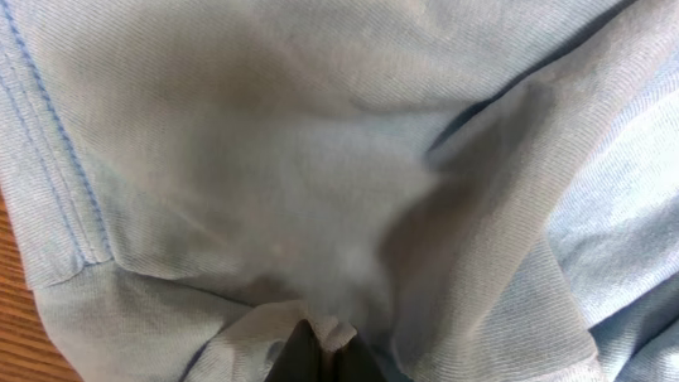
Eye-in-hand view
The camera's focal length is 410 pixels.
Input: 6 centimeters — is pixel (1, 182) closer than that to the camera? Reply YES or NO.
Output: NO.
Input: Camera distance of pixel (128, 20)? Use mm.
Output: Approximately 100 millimeters.
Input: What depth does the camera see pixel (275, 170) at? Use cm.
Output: It's about 11.4 centimeters away.
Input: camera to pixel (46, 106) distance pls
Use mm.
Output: About 104 millimeters from the camera.
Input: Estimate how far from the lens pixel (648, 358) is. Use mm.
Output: That's 120 millimeters.
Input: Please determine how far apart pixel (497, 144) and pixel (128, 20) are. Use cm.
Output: Just about 9.7 centimeters.
